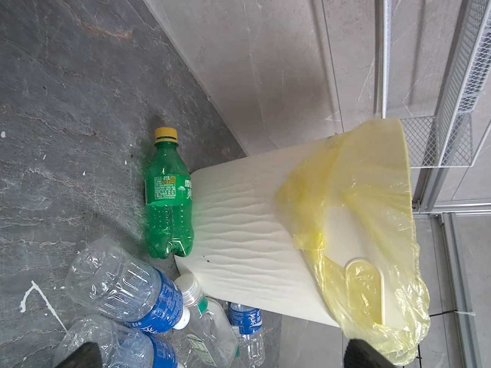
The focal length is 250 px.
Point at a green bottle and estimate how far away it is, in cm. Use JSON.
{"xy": [168, 183], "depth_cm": 31.4}
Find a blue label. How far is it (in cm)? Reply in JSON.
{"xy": [160, 320], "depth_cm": 28.3}
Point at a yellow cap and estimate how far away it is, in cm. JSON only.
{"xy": [165, 133], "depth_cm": 33.4}
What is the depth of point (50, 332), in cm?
24.2
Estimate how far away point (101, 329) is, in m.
0.23
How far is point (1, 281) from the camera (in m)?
0.21
